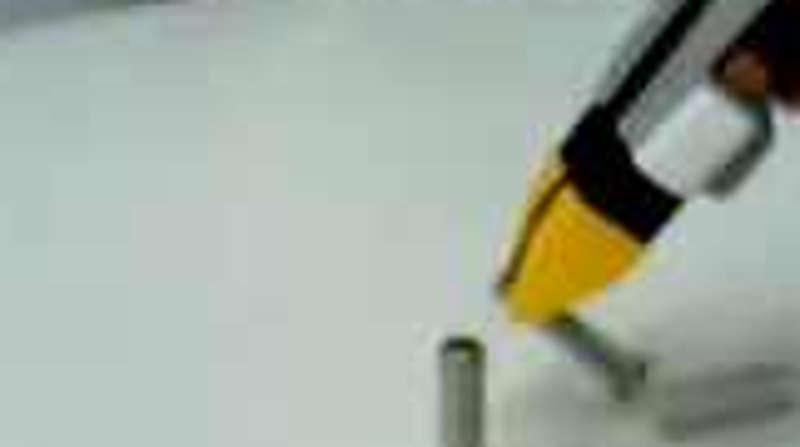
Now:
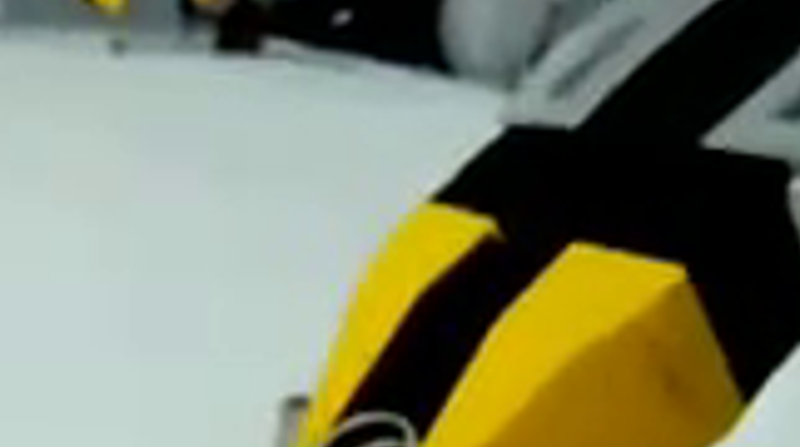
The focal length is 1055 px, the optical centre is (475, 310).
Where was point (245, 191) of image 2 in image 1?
[519, 99]
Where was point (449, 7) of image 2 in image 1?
out of view
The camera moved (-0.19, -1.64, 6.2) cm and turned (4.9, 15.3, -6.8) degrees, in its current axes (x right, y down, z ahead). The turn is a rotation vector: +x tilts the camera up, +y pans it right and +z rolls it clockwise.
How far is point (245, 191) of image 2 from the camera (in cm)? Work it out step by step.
Same point in image 1: (519, 99)
Lens distortion: small
Without the rotation = (519, 99) rotated by (-4.9, -15.3, 6.8) degrees = (255, 178)
Disparity in y = 178 - 191 = -13 px
Pixels from centre = 178 - 310 = -132 px
Depth = (focal length × move down - pixels from centre × move ahead) / disparity = (1055 × (-1.64) - (-132) × 6.2) / (-13) = (-1730.2 - (-818.4)) / (-13) = -911.8 / (-13) = 70.1 cm
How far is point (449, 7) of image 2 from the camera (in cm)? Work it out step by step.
Same point in image 1: out of view, so can't triangulate
Estimated depth ≈ 232.8 cm
